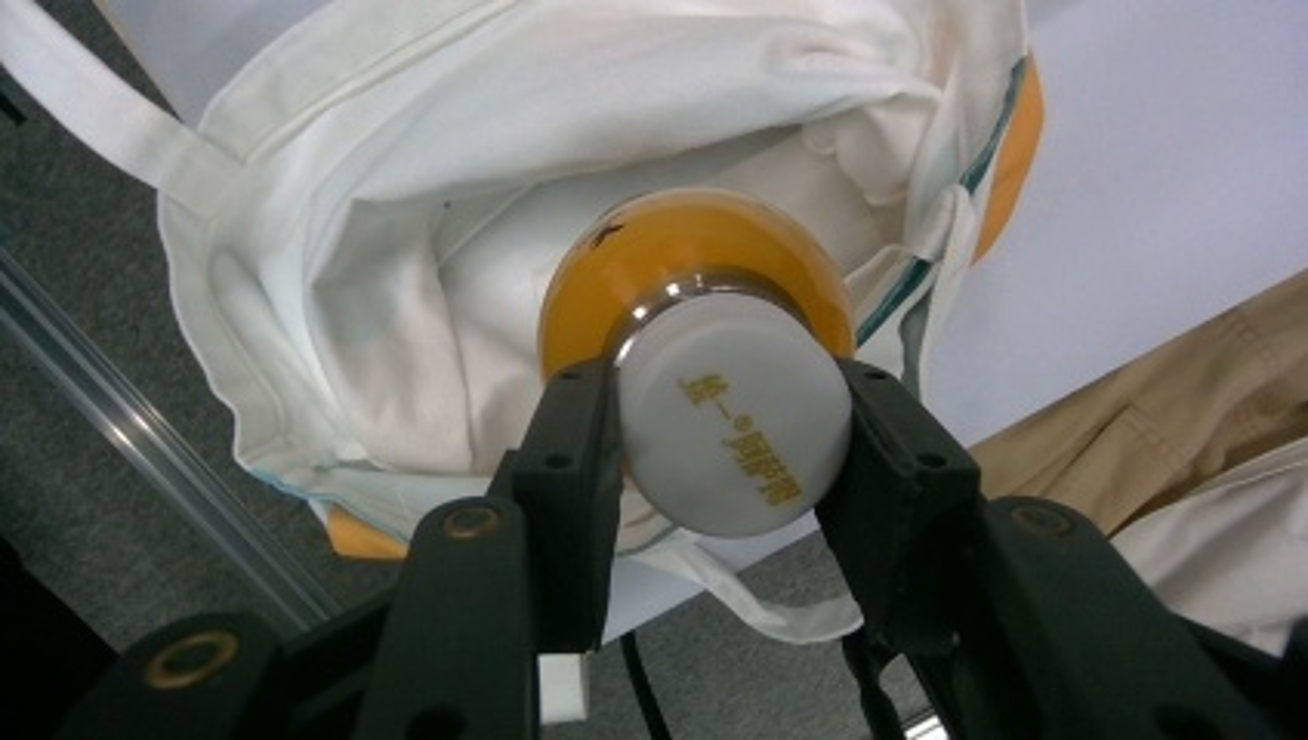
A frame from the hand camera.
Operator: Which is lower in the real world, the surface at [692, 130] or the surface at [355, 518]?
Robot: the surface at [355, 518]
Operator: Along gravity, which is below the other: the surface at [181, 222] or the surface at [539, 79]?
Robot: the surface at [181, 222]
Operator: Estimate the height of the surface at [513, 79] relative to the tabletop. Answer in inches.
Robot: approx. 3.3 inches
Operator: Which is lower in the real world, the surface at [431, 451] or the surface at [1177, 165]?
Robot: the surface at [1177, 165]
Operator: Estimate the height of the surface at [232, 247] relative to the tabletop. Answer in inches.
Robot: approx. 1.3 inches
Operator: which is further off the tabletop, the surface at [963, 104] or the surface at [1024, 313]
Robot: the surface at [963, 104]
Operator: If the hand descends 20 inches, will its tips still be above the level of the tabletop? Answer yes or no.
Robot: no
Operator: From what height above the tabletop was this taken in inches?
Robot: approx. 12.3 inches
